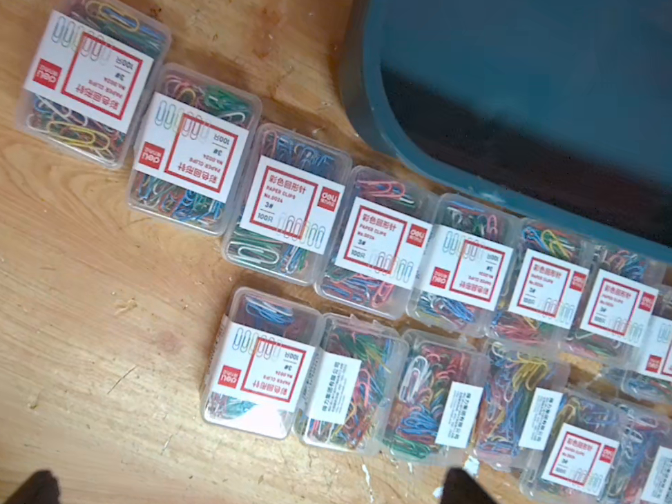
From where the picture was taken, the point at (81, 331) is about 22.9 centimetres away.
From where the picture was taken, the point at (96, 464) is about 24.3 centimetres away.
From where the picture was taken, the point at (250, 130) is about 22.4 centimetres away.
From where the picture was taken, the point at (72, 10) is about 18.5 centimetres away.
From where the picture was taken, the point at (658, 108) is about 33.3 centimetres away.
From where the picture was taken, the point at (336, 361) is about 25.6 centimetres away.
